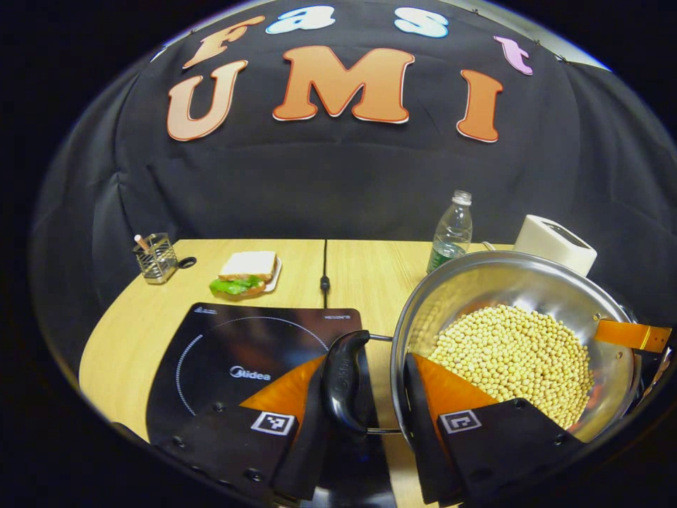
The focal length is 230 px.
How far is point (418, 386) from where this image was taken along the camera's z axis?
0.089m

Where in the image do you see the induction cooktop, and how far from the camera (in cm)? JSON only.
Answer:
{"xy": [244, 353], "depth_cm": 23.8}

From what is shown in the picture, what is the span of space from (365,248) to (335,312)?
1.041 feet

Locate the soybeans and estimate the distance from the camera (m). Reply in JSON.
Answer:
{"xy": [512, 356], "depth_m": 0.151}

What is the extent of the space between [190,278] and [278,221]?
322mm

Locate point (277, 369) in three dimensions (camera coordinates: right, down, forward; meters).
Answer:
(-0.073, 0.148, 0.220)

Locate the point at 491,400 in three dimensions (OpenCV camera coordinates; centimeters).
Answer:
(6.7, 7.7, 6.3)

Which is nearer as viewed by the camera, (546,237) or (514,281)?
(514,281)

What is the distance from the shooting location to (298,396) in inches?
3.50

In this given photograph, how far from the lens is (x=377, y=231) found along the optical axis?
2.185 feet

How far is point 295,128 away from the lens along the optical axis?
501 mm

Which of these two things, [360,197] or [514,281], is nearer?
[514,281]

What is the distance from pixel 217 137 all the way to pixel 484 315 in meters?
0.746

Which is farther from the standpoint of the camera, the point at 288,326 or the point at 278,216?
the point at 278,216

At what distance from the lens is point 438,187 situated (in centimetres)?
55.8

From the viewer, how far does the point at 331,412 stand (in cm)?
8.3

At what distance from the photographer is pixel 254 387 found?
0.193 meters

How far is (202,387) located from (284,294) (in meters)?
0.260

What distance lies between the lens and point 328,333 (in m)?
0.276
